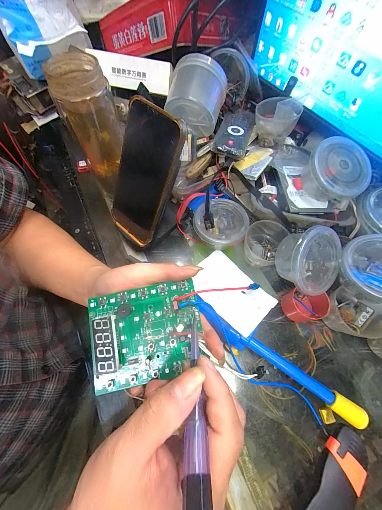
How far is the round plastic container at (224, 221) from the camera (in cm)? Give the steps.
Endpoints: (192, 224), (249, 224)
True size ≈ 8.7 cm
Size in the image = 249 − 192 = 57 px
Focal length ≈ 200 px
Distance = focal length × true size / size in the image = 200 × 8.7 / 57 = 30.5 cm
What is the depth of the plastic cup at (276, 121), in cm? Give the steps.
Endpoints: (276, 96), (276, 147)
True size ≈ 7.6 cm
Size in the image = 147 − 96 = 51 px
Distance = focal length × true size / size in the image = 200 × 7.6 / 51 = 29.8 cm
